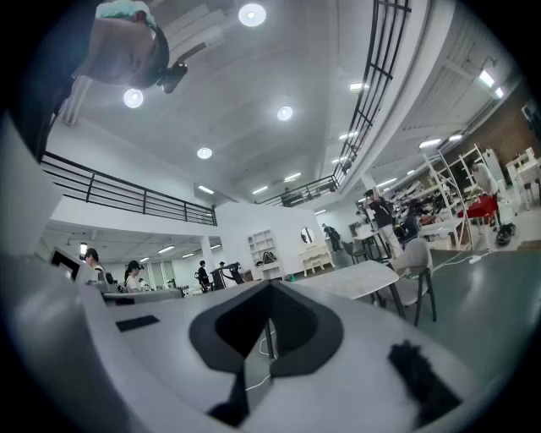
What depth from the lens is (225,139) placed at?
4.071 metres

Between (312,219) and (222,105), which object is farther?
(312,219)

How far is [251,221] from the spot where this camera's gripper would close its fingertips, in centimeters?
492.5

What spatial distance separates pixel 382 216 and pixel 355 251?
1.048 m

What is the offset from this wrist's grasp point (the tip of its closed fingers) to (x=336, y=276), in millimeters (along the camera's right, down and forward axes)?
(704, 605, 1137)

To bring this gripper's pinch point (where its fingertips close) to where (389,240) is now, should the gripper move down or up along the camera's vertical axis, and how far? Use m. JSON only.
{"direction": "down", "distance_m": 0.462}

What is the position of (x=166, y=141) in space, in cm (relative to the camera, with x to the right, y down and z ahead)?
(-358.4, -254.3, 314.8)

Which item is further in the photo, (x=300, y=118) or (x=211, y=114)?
(x=300, y=118)

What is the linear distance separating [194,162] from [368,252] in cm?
658.9

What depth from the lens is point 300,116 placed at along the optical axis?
12.775 ft

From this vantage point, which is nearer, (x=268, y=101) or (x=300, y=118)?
(x=268, y=101)

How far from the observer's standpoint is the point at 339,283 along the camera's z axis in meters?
1.035

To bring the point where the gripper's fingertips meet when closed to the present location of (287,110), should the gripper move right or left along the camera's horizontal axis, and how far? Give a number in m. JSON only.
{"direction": "right", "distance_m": 0.501}

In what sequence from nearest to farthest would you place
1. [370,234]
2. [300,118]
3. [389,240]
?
1. [389,240]
2. [370,234]
3. [300,118]

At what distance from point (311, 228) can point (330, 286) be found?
3.529 m

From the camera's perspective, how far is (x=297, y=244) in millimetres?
4432

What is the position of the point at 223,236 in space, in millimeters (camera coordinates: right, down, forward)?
(-2082, 825, 5092)

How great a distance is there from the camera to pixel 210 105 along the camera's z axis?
9.095ft

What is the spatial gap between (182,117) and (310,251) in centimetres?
600.5

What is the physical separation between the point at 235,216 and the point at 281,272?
2883 millimetres

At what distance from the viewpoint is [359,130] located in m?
2.869

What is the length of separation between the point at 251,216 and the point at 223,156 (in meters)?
2.778

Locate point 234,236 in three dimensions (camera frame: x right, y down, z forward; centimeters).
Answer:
(-156.1, 79.6, 497.9)

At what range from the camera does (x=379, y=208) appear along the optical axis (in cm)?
232.0

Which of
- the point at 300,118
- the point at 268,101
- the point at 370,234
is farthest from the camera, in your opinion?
the point at 300,118

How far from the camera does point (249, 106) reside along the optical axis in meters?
3.218

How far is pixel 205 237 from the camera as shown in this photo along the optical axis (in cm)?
454.4
